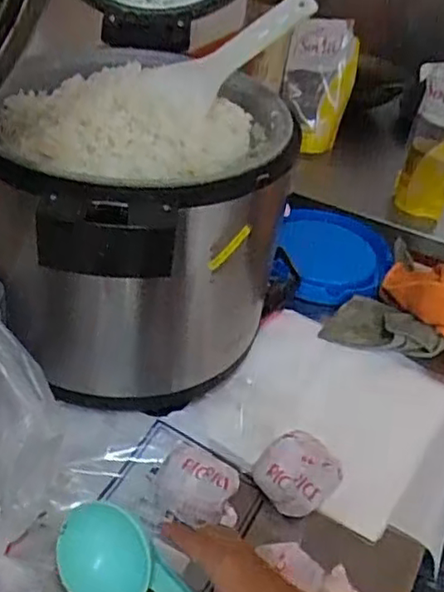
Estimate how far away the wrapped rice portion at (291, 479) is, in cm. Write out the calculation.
Opposite edges: (268, 445), (322, 504)
Physical span ≈ 8.5 cm
Span in the image = √((322 − 268)² + (504 − 445)²) = 80 px
Focal length ≈ 620 px
Depth = focal length × physical span / span in the image = 620 × 8.5 / 80 = 65.9 cm
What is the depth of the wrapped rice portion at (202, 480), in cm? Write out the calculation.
Opposite edges: (155, 483), (240, 483)
Physical span ≈ 8.8 cm
Span in the image = 240 − 155 = 85 px
Depth = focal length × physical span / span in the image = 620 × 8.8 / 85 = 64.2 cm
